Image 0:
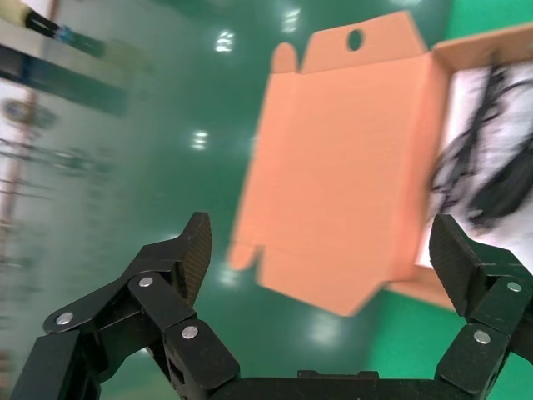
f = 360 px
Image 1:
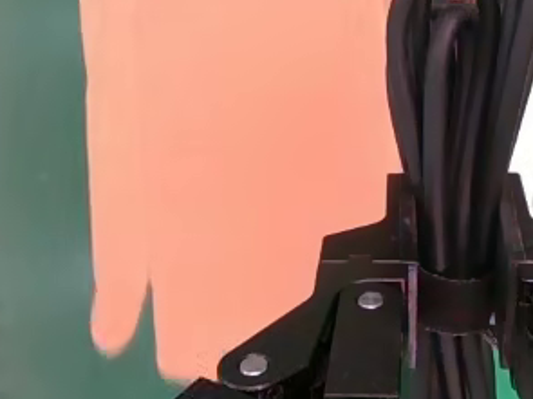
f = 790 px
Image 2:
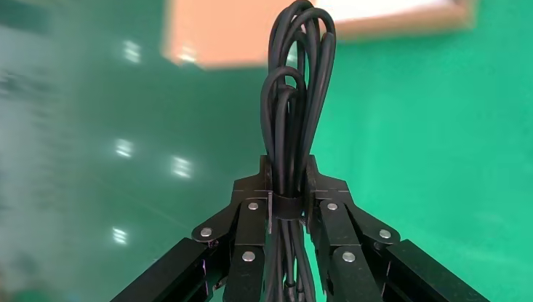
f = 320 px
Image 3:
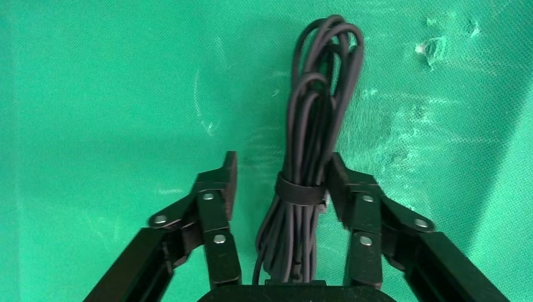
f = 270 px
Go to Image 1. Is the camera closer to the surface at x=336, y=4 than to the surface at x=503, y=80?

No

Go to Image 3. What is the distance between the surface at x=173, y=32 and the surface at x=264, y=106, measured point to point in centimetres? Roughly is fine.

The Euclidean distance from the surface at x=173, y=32 to the surface at x=264, y=106 measures 7 cm.

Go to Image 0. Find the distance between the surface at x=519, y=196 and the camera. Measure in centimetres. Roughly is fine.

Relative to the camera, the surface at x=519, y=196 sits at a depth of 29 cm.

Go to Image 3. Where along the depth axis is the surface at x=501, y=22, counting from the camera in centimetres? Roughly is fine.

Seen from the camera, the surface at x=501, y=22 lies at a depth of 14 cm.

